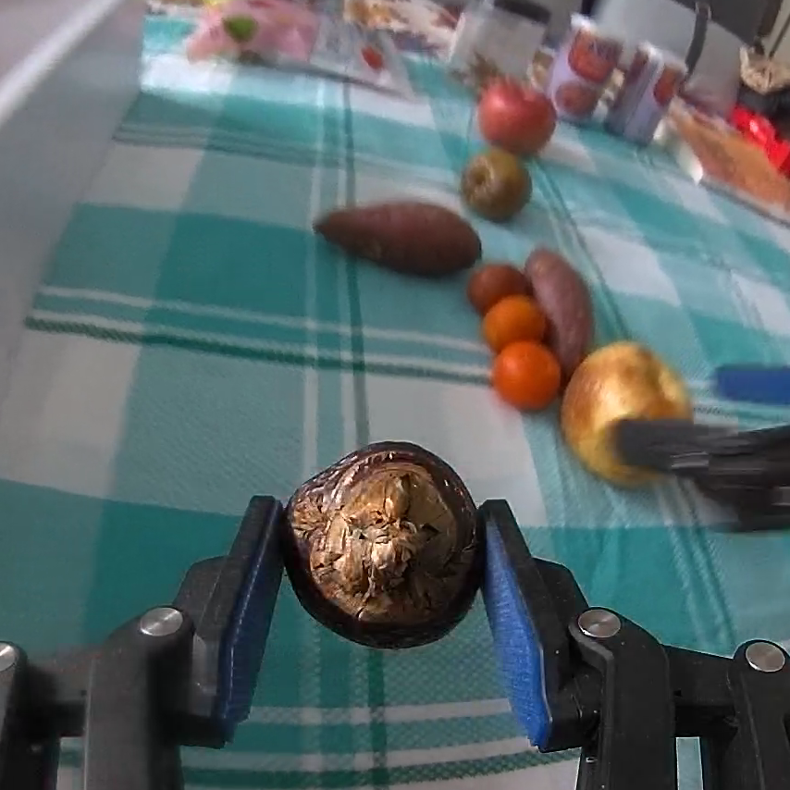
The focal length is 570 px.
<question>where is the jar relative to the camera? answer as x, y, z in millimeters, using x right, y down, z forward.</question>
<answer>211, -305, 502</answer>
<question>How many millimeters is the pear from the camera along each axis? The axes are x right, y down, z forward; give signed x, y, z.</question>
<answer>100, 15, 224</answer>
